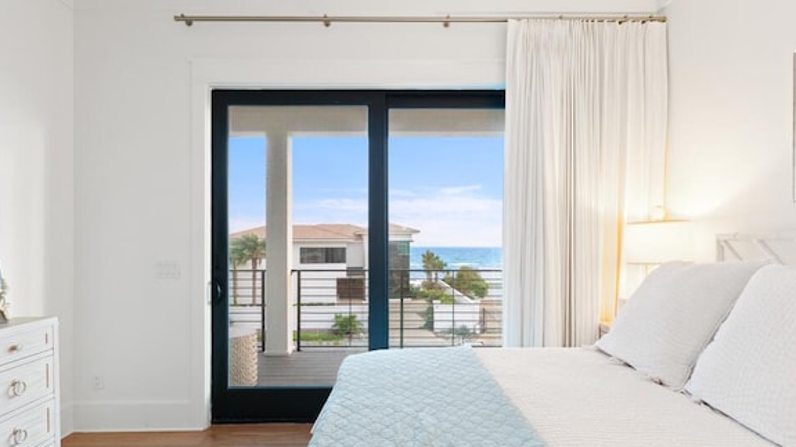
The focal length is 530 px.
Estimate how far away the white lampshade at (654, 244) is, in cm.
281.6
